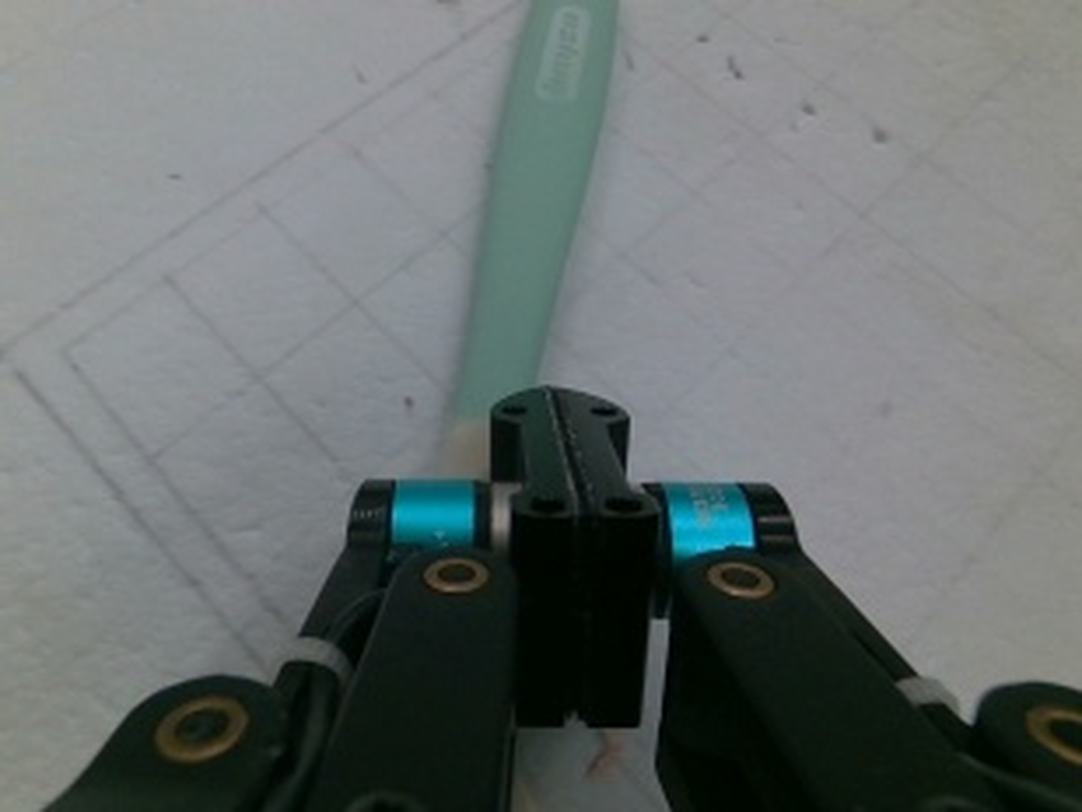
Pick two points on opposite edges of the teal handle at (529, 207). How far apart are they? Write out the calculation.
Physical size ≈ 1.5 cm
Edge pixels: (490, 199), (575, 218)
Apparent size = sqrt((575 - 490)^2 + (218 - 199)^2) = 87 px
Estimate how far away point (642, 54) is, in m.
0.148
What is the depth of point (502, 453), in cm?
9.4
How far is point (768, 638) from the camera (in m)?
0.061
